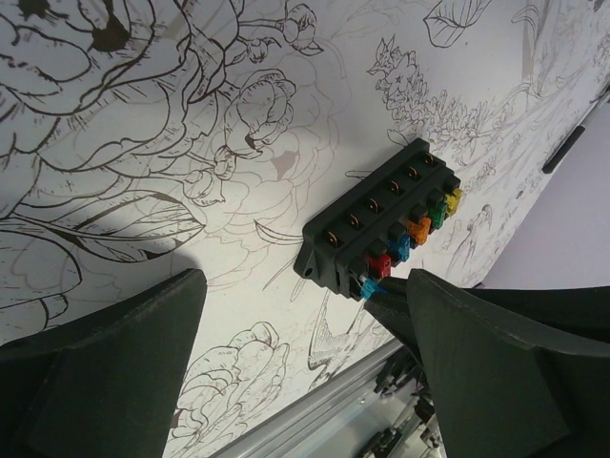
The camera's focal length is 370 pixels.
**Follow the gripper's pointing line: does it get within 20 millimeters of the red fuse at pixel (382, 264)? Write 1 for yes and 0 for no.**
0

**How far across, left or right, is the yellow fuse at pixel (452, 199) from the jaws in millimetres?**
The horizontal offset in the image from the tool tip to the yellow fuse at pixel (452, 199) is 91 millimeters right.

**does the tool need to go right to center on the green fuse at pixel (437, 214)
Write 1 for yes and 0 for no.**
1

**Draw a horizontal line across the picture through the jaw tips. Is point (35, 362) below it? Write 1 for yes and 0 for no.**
1.

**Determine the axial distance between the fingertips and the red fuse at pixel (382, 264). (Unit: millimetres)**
To be level with the red fuse at pixel (382, 264), the gripper must still advance 26 millimeters.

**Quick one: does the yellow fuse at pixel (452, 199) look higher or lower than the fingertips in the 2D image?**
In the 2D image, the yellow fuse at pixel (452, 199) appears higher than the fingertips.

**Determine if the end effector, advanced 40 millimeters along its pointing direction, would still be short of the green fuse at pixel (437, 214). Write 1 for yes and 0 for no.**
1

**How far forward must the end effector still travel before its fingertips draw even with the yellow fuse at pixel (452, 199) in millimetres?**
Along where the gripper points, the separation between its tips and the yellow fuse at pixel (452, 199) is 69 millimeters.

